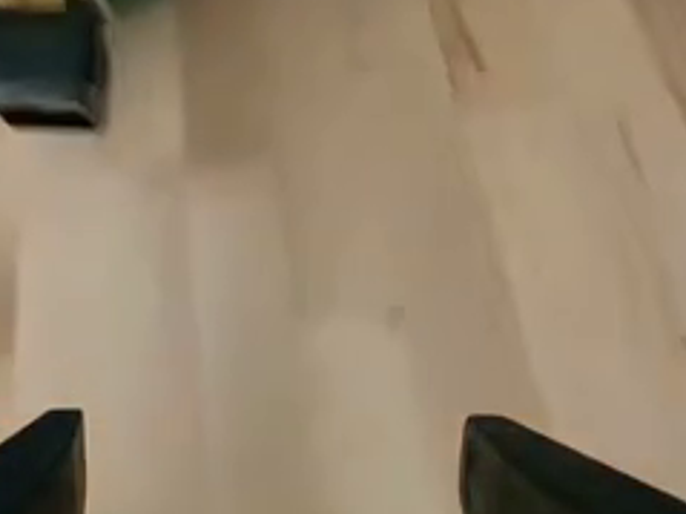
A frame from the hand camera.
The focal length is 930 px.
From the viewpoint of this shot, is point 130,334 under 19 centimeters away?

no

What is the distance between the camera and point 233,368? I need it in centimetres.

42.0

Point 328,50 or point 581,486: which one is nearer the camera?

point 581,486

Which sits closer to the camera, point 607,1 or point 564,320, in this frame?

point 564,320

Range to point 176,265? I need it in centimetres.

45.2

What distance is there between point 176,265 and point 233,368? I need it in centimetres.

6.5

If you measured straight from point 130,334 to point 564,320 with a ruler, what would you get? I need it in centimetres.

19.3

